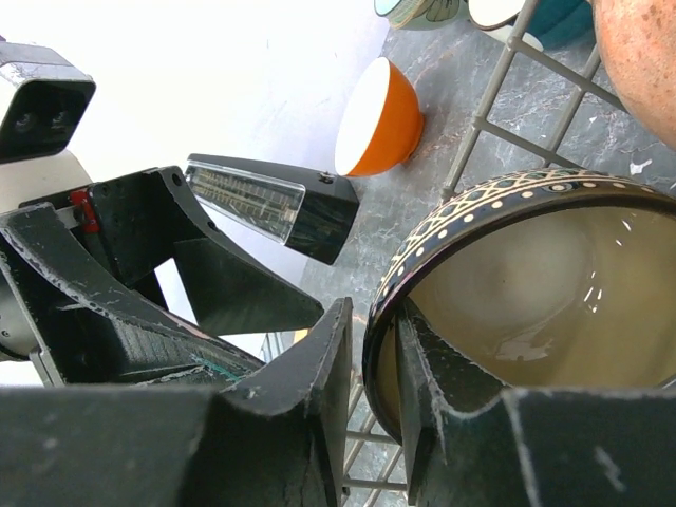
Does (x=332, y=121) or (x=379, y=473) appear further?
(x=332, y=121)

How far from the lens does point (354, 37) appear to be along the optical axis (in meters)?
0.691

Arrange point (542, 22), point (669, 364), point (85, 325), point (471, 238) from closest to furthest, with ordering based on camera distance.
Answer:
point (471, 238) → point (669, 364) → point (85, 325) → point (542, 22)

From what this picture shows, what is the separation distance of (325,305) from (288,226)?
106 mm

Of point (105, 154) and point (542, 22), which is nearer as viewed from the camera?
point (542, 22)

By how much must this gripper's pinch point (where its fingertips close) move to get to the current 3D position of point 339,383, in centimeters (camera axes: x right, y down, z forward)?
(-1.1, 1.3, -4.4)

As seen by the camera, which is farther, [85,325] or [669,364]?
[85,325]

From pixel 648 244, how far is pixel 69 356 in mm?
208

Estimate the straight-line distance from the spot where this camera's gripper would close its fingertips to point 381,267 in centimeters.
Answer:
28.9

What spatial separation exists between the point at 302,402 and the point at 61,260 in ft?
0.470

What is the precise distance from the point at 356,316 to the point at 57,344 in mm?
311

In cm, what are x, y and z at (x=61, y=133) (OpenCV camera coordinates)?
(-12.4, -5.4, 21.7)

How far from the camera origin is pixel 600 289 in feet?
0.482

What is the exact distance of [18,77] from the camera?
178 millimetres

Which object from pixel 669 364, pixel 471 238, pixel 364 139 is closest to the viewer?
pixel 471 238

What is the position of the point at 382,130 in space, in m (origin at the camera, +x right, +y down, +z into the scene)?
(0.040, -0.107, 0.394)

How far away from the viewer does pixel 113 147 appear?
0.675m

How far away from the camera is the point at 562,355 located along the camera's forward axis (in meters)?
0.158

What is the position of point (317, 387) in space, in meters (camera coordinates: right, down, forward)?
(-0.003, 0.023, 0.079)

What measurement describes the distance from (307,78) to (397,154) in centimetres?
33.9

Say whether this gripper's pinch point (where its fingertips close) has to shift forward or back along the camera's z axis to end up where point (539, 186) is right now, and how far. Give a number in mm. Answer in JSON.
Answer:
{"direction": "back", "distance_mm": 36}

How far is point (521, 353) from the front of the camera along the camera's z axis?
0.161 meters

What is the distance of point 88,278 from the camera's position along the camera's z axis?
0.179 m

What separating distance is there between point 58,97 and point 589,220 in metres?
0.211

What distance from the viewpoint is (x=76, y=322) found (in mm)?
188

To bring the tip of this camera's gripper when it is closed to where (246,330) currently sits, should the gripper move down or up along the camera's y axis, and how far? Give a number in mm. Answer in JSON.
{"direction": "down", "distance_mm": 27}

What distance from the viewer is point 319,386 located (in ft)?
0.259
